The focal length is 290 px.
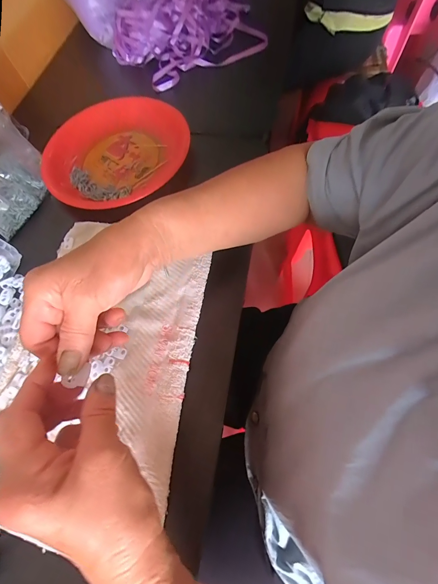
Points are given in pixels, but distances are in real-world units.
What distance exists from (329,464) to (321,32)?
1019 mm

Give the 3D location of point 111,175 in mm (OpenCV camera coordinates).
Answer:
(-167, -180, 443)

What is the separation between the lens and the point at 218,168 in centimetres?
51.2

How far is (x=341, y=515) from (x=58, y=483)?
0.588ft

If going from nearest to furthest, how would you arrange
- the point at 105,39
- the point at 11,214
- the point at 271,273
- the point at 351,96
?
the point at 11,214 < the point at 105,39 < the point at 351,96 < the point at 271,273

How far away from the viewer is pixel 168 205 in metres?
0.242

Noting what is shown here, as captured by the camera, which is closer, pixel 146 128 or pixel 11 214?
pixel 11 214

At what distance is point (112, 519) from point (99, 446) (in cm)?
3.8

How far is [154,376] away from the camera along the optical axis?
0.305m

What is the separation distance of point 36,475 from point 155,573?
0.286ft

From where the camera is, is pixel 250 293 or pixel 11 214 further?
pixel 250 293

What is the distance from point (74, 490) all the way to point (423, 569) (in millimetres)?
191

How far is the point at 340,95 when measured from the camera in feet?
2.503

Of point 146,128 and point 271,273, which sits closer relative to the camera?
point 146,128

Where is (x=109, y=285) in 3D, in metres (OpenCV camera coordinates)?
(-0.080, -0.004, 0.209)

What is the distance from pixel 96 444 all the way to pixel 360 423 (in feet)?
0.573

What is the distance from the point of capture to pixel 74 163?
0.456m

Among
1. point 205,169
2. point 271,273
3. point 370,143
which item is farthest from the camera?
point 271,273

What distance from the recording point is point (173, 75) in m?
0.527

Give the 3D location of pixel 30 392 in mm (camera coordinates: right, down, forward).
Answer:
(-124, 66, 188)

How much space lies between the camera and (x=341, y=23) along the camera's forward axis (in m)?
0.741

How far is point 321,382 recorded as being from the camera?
9.35 inches

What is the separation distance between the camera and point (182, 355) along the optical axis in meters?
0.307
